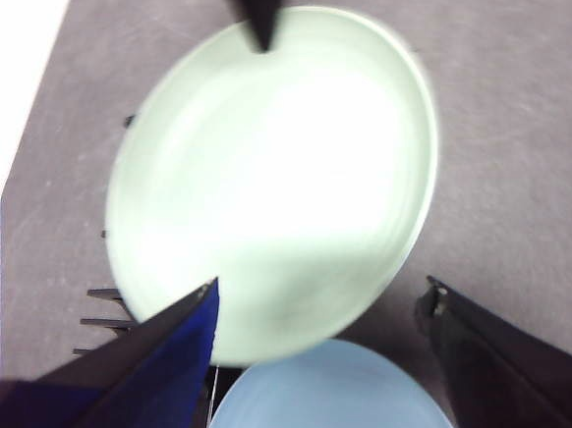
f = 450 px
How far is the blue plate seen at (329, 394) laterally from where the fingertips are in centimetres? Format: JSON Positive means right.
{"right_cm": 0.5}

depth of the green plate seen at (276, 177)
Measure in centimetres. Format: JSON
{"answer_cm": 27.4}

Which one, up or down in the camera frame, makes the tool point straight at the blue plate seen at (329, 394)? Format: JSON
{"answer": "down"}

Which way is the green plate seen at (276, 177) from the gripper, left or right? Format: JSON
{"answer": "left"}

find the forward offset of the blue plate seen at (329, 394) from the fingertips along the tool axis
Measure in centimetres. Format: JSON
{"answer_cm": 13.1}

